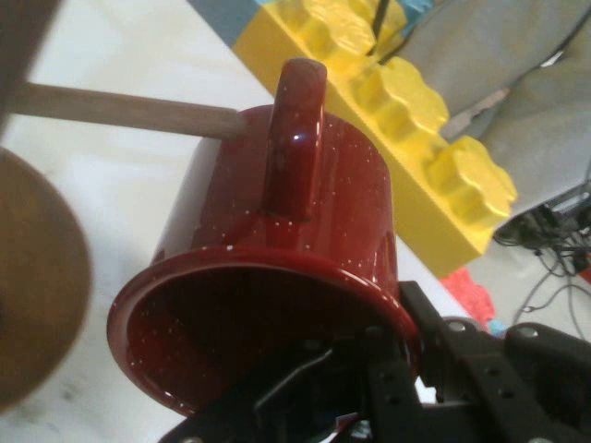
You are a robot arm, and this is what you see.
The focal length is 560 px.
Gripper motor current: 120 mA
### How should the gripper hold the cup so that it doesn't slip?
Grip it firmly by the rim or the handle and move it slowly, since its glossy surface may be slippery.

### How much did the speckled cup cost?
The photo can't show what the cup cost.

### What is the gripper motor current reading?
120 mA

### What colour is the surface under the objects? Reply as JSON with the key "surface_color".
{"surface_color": "white"}

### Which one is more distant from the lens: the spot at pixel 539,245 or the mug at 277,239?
The spot at pixel 539,245

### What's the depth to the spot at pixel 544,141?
80.4 centimetres

